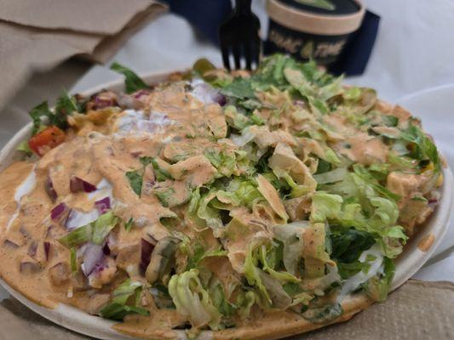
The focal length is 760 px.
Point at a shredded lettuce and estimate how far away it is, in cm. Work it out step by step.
Location: (193, 300)
Edge pixels: (175, 274), (215, 329)
Apparent size = sqrt((215 - 175)^2 + (329 - 274)^2) = 68 px
True size ≈ 2.8 cm
Depth = focal length * true size / apparent size = 760 * 2.8 / 68 = 31.3 cm
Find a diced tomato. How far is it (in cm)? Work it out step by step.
Location: (46, 140)
Edge pixels: (30, 148), (63, 131)
Apparent size = sqrt((63 - 30)^2 + (148 - 131)^2) = 37 px
True size ≈ 2.0 cm
Depth = focal length * true size / apparent size = 760 * 2.0 / 37 = 41.1 cm
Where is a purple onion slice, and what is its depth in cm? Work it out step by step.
Location: (146, 253)
Edge pixels: (144, 270), (146, 240)
Apparent size = sqrt((146 - 144)^2 + (270 - 240)^2) = 30 px
True size ≈ 1.3 cm
Depth = focal length * true size / apparent size = 760 * 1.3 / 30 = 32.9 cm
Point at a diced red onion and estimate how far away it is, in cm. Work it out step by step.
Location: (91, 257)
Edge pixels: (85, 275), (96, 245)
Apparent size = sqrt((96 - 85)^2 + (275 - 245)^2) = 32 px
True size ≈ 1.4 cm
Depth = focal length * true size / apparent size = 760 * 1.4 / 32 = 33.2 cm
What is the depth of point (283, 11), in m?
0.545
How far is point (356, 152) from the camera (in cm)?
38.0
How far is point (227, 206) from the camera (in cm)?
33.3
